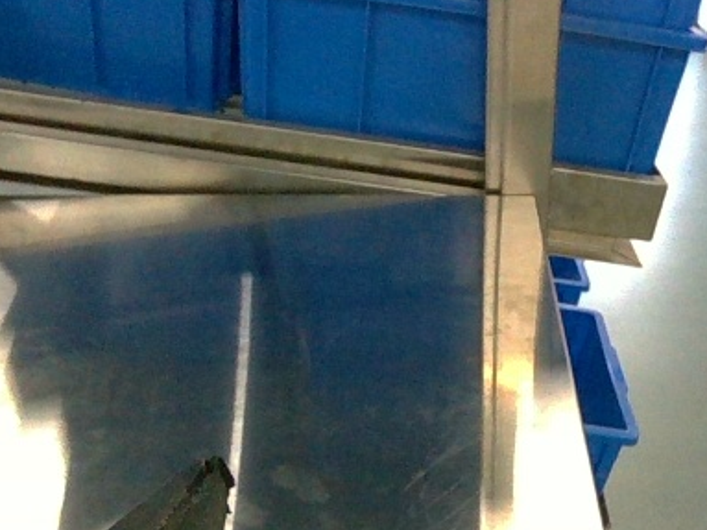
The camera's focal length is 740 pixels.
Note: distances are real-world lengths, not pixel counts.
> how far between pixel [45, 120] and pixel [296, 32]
0.275 m or so.
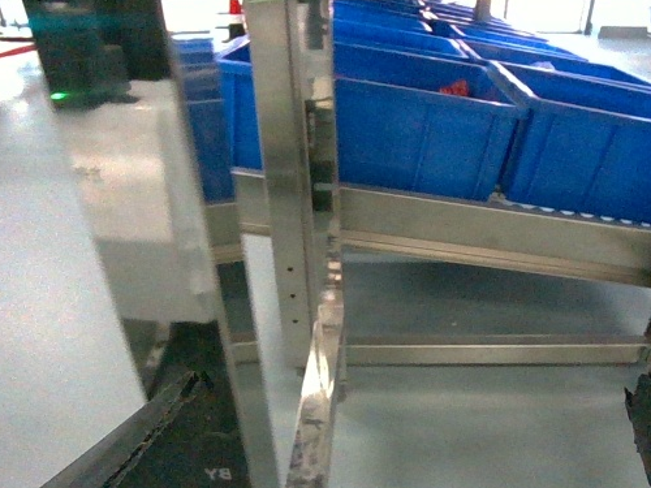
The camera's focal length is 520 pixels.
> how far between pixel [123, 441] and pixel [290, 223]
0.680 m or so.
